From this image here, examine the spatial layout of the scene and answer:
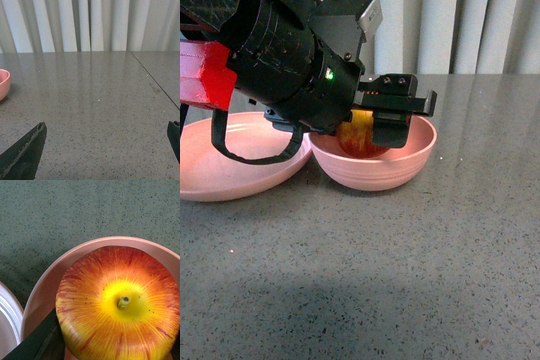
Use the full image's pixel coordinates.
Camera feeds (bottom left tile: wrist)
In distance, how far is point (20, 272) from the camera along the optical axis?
169 millimetres

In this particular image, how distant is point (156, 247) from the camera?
0.364 feet

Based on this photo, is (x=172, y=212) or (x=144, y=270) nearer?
(x=144, y=270)

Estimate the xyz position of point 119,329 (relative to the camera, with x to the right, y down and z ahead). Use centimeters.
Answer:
(1.3, 2.6, 6.4)

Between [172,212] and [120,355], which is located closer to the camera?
[120,355]

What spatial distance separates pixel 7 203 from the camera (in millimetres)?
215

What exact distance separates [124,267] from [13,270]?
0.457 ft

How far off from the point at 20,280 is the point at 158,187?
23.7cm

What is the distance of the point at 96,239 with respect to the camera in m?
0.116

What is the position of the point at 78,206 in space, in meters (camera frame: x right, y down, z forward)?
(-0.015, -0.089, 0.210)

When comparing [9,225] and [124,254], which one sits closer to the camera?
[124,254]

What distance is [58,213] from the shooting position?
0.672ft

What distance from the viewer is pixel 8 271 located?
16.9cm

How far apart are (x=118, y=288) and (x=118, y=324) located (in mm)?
17

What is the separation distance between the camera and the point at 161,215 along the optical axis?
0.202 meters

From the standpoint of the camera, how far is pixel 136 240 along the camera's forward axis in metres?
0.116

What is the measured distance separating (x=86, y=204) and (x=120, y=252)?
0.159 metres
